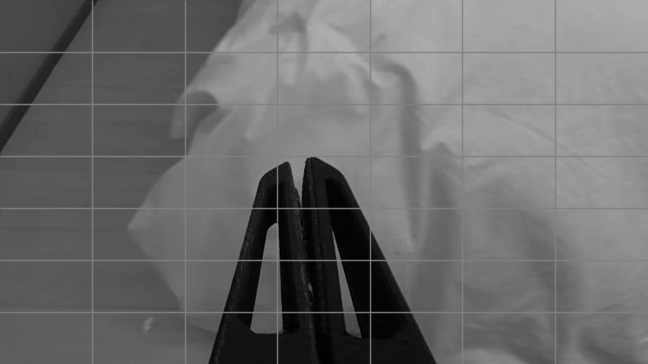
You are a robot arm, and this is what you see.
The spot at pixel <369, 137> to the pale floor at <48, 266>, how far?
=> 73.6 centimeters
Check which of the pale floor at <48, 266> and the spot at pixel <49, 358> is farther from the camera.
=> the pale floor at <48, 266>
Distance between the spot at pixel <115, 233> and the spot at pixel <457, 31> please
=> 78.7 centimeters
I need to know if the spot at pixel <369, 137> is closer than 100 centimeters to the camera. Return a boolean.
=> true
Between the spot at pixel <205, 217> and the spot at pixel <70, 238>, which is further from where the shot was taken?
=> the spot at pixel <70, 238>
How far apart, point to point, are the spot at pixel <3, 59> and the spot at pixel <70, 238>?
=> 56.1 centimeters
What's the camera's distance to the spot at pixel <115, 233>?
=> 102.3 centimeters
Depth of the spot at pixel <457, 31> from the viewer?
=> 53.6 centimeters
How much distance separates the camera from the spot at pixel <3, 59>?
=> 121.4 centimeters
